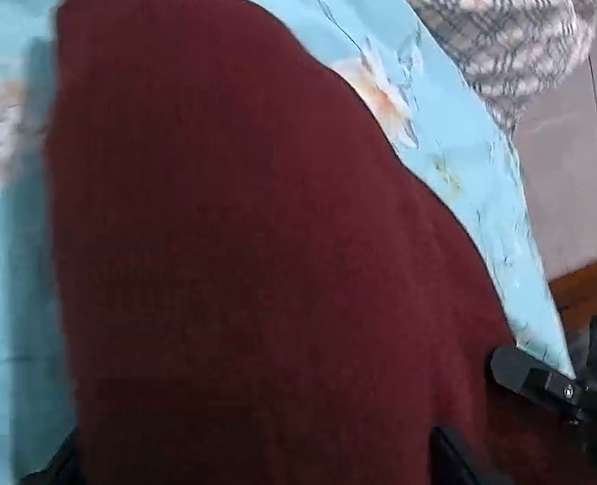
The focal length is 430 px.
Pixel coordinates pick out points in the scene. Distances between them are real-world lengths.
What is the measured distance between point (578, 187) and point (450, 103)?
140.6 cm

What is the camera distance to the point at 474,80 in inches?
22.78

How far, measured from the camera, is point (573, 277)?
64.43 inches

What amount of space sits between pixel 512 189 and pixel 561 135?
888 millimetres

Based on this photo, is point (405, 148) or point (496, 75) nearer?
point (405, 148)

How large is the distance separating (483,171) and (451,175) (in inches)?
5.71

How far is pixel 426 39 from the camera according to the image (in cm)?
44.1

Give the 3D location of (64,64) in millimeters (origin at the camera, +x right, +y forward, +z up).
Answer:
(-71, 113, 59)

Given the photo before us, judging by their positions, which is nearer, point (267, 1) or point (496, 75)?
point (267, 1)

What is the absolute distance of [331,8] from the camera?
1.004 feet

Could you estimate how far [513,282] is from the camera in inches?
17.79

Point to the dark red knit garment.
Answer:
(247,289)

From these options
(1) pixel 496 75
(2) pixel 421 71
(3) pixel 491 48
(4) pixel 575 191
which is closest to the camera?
(2) pixel 421 71

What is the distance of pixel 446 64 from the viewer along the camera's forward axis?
0.491 meters

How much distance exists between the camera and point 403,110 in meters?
0.349

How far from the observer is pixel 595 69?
0.969 meters

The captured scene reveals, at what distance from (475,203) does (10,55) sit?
1.388 ft

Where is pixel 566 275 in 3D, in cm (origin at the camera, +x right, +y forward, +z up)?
(121.1, 166.5, -10.0)
